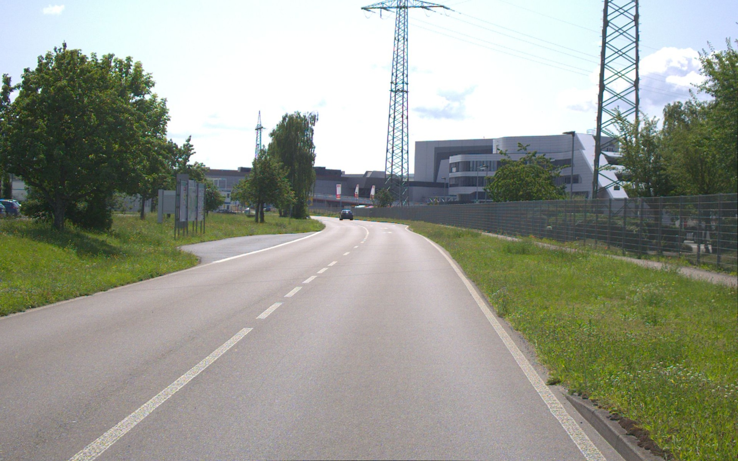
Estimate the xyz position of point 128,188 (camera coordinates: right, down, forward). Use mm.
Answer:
(-7196, -1130, 39881)

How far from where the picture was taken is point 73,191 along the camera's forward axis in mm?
38791

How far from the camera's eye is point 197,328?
16757 mm

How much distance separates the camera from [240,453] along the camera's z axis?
826cm

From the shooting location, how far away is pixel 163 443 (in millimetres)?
8540

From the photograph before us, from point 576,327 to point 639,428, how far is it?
26.6 ft

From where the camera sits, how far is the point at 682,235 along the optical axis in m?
41.1

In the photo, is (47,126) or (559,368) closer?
(559,368)

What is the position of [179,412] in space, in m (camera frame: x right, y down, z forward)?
(-1.41, 1.40, 9.90)

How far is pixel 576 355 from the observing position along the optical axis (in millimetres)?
12059

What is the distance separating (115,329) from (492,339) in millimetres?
4722

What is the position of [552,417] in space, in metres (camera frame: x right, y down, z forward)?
(1.39, 1.43, 9.87)

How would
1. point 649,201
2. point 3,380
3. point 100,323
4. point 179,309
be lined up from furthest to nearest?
point 649,201 → point 179,309 → point 100,323 → point 3,380

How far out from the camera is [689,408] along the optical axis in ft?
29.6

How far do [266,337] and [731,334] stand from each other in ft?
19.4

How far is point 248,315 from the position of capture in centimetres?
1883

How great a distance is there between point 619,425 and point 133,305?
41.0 feet

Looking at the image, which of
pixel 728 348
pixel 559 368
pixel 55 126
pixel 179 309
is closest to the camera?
pixel 559 368

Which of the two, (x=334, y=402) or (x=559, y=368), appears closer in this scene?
(x=334, y=402)

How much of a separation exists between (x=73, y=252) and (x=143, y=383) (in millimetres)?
23893

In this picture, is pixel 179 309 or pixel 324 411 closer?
pixel 324 411

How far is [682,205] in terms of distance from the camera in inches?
1624

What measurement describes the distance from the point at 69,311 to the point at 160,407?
9454 mm
